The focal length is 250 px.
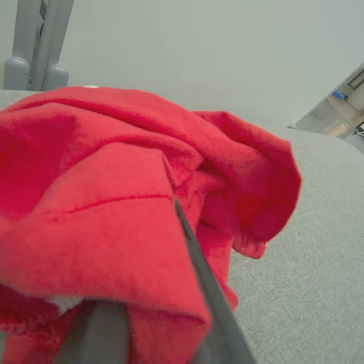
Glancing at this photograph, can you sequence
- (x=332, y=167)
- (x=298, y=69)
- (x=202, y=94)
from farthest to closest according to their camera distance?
1. (x=298, y=69)
2. (x=202, y=94)
3. (x=332, y=167)

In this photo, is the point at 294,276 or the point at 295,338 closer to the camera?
the point at 295,338

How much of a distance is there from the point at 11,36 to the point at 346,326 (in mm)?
566

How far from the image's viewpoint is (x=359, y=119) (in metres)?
3.77

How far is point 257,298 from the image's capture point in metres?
0.18

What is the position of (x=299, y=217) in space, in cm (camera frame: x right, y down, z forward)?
(12.7, 3.9, 29.1)

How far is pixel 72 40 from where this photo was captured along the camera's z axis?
0.42 meters

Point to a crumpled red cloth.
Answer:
[75, 192]

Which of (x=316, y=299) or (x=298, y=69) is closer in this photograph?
(x=316, y=299)

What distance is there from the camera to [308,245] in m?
0.27

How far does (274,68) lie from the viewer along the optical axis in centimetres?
74.0

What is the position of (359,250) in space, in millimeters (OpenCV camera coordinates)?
(215, 83, 327)

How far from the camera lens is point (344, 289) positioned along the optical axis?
25.0 centimetres

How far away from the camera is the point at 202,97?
70.3cm

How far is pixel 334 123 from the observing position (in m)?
3.10

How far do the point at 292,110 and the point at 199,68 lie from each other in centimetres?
53.2

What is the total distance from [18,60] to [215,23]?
40.2 cm

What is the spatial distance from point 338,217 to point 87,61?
1.625 feet
